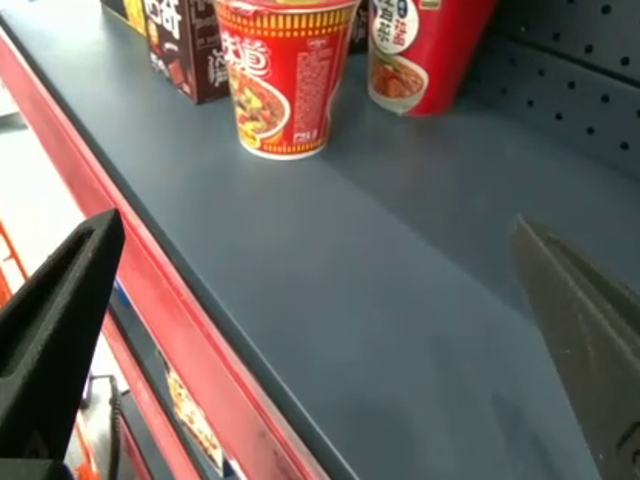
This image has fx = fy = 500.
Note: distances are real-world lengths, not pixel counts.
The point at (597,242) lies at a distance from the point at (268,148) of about 20.3 centimetres.
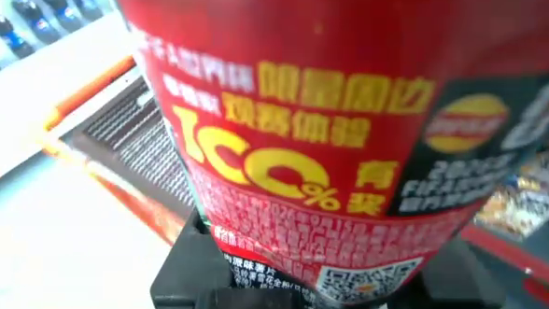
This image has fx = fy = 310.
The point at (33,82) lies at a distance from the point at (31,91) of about 3.7 centimetres.
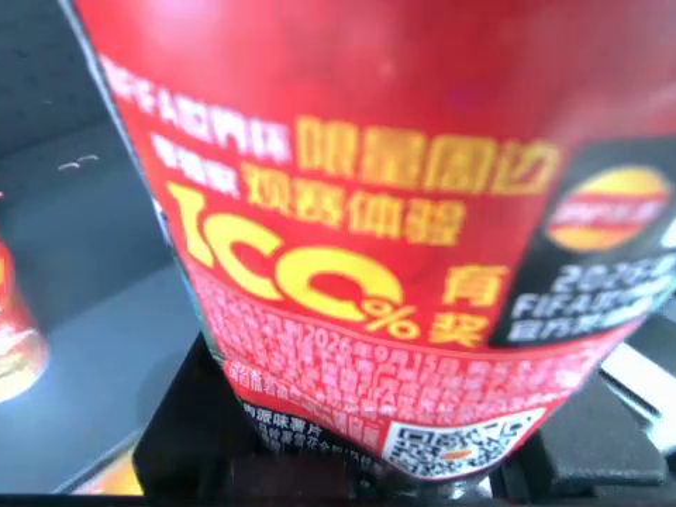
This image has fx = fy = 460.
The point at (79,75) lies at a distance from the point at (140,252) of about 16.3 centimetres.
